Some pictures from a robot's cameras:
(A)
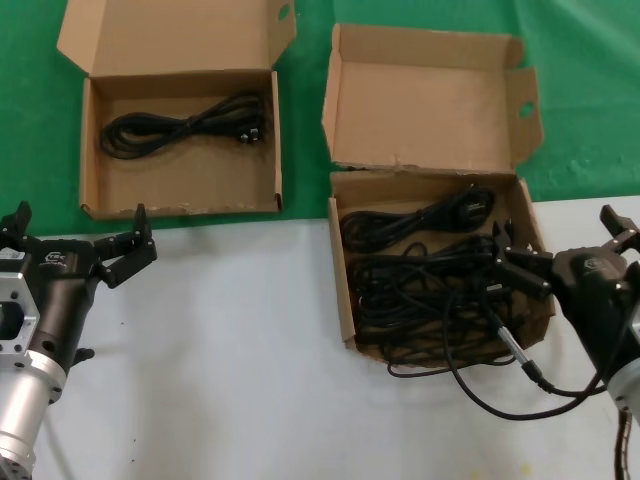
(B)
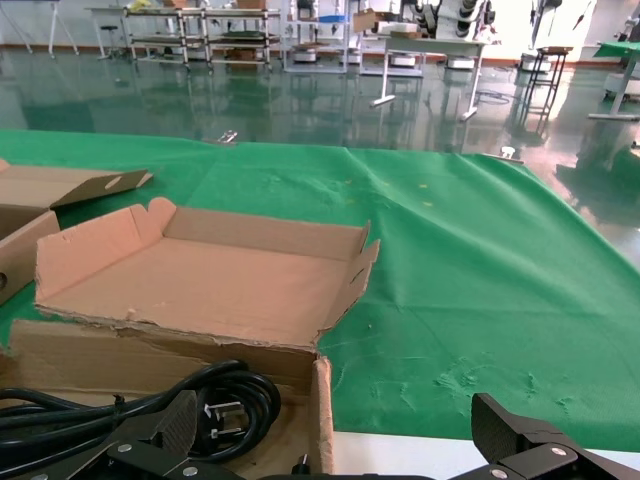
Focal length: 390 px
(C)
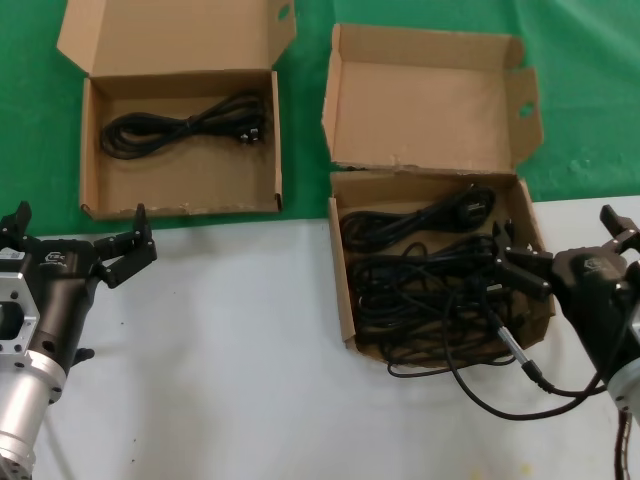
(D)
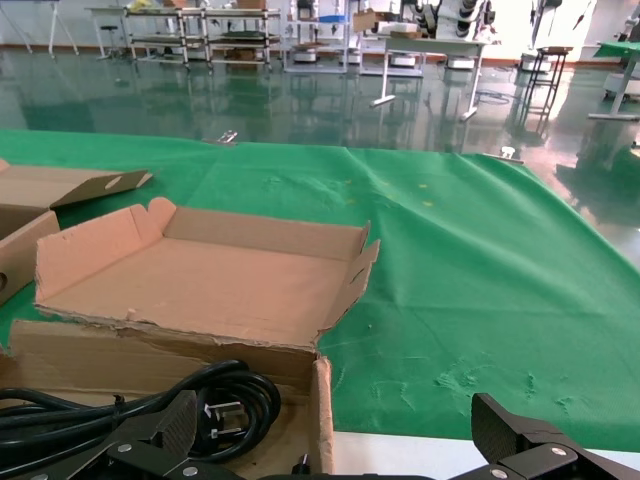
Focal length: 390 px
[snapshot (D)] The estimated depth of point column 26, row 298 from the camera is 14.1 in.
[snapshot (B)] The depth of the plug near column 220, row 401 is 9.6 in.
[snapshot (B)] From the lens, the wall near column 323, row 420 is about 8.4 in away.
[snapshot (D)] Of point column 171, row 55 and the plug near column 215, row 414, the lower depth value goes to the plug near column 215, row 414.
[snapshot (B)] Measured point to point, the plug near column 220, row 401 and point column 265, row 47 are 194.1 in apart.
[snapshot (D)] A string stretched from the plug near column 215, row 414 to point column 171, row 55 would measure 220.1 in.
